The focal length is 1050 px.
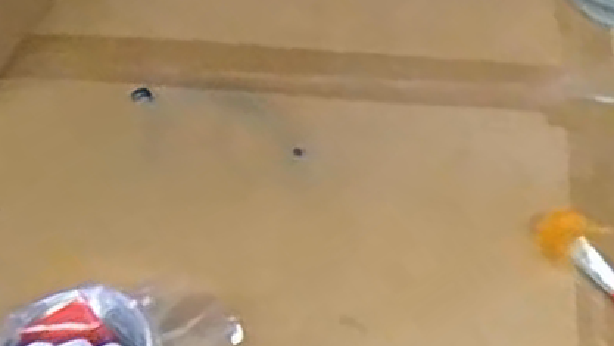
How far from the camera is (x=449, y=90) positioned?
812 mm

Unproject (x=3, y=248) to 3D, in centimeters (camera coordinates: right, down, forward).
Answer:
(-21.8, 5.4, 73.9)

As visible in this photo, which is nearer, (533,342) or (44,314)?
(44,314)

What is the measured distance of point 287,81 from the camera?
80.6cm

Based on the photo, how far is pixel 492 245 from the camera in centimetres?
73.6

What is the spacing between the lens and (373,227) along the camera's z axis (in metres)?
0.74

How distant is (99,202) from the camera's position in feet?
2.44

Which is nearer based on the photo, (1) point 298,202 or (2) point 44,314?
(2) point 44,314

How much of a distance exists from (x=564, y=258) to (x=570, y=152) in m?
0.09

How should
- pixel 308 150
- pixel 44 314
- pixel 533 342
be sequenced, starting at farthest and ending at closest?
pixel 308 150, pixel 533 342, pixel 44 314

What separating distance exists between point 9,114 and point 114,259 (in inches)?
6.12

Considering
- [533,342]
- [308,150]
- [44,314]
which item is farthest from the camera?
[308,150]

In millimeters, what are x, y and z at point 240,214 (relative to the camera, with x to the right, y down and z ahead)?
(-47, 29, 741)

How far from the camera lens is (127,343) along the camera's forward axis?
63.0 centimetres

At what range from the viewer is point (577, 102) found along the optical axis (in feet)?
2.65

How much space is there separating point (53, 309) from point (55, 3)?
0.31 m

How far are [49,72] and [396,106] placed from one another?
10.56 inches

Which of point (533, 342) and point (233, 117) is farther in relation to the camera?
point (233, 117)

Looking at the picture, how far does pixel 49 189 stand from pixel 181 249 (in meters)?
0.11

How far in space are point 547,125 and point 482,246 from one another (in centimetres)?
11.5

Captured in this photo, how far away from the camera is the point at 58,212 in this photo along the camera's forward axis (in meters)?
0.74

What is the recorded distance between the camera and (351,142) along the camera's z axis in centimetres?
77.8

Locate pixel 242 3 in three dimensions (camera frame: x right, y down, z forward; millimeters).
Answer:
(-54, -140, 868)
